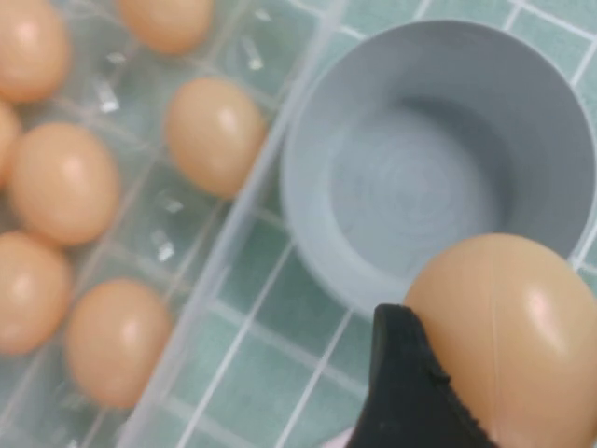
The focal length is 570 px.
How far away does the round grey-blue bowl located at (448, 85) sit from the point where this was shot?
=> About 252 mm
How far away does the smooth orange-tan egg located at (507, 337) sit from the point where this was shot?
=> About 106 mm
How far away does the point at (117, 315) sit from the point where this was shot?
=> About 234 mm
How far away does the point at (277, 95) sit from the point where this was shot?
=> About 274 mm
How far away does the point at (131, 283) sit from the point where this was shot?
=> About 248 mm
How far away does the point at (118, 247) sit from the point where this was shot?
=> About 272 mm
